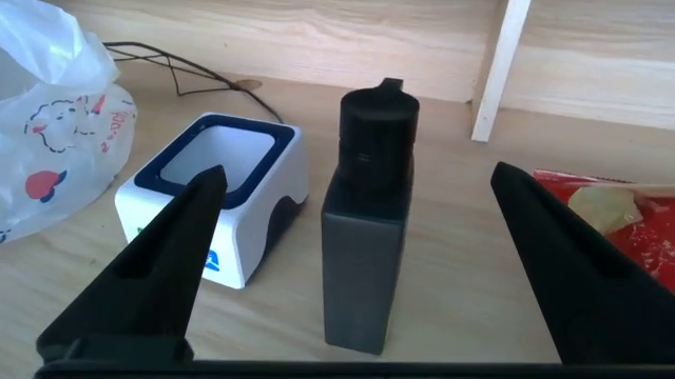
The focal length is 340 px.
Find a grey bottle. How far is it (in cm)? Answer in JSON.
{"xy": [363, 277], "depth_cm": 14.9}
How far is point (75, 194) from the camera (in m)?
0.28
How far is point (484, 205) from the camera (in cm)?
29.0
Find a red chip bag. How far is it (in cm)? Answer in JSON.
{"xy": [621, 210], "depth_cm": 19.4}
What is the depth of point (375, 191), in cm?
13.6
